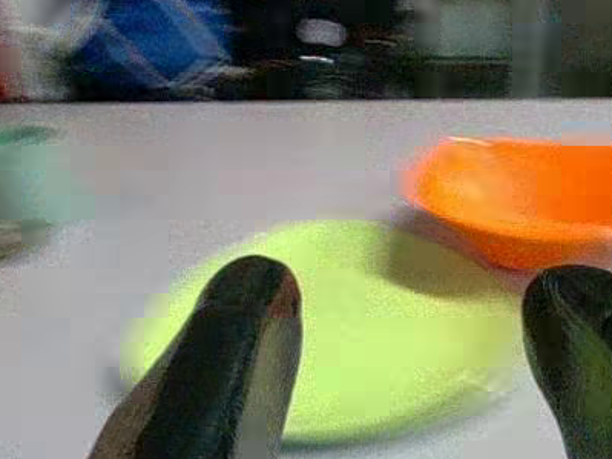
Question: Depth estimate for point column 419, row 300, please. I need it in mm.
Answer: 393

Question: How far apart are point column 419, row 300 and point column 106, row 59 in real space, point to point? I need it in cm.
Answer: 83.3

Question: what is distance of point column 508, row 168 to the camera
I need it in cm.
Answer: 49.6

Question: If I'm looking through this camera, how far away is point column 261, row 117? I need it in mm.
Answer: 866

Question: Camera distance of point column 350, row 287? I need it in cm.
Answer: 41.5

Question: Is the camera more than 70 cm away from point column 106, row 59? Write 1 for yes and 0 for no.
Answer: 1

